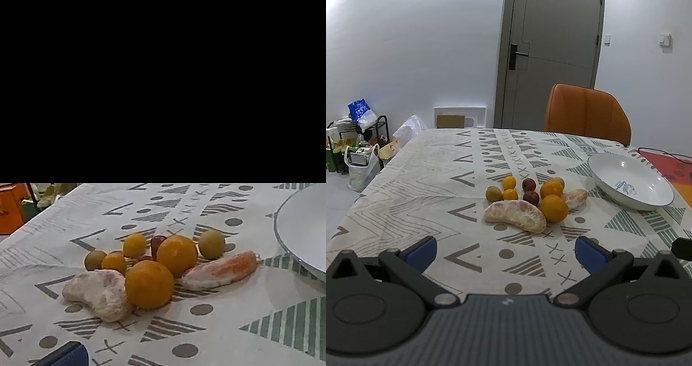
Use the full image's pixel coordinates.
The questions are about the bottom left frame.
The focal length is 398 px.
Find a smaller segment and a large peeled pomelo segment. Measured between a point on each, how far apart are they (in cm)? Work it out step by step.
Smaller segment: at (221, 271), depth ≈ 33.2 cm
Large peeled pomelo segment: at (101, 295), depth ≈ 34.2 cm
Offset in the image plane ≈ 10.9 cm
Depth offset = 34.2 - 33.2 = 1.0 cm
Distance = √(offset in the image plane² + depth offset²) = √(10.9² + 1.0²) = 10.9 cm
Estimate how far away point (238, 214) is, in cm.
44.0
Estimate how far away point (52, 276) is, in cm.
41.2
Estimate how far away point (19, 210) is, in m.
2.366
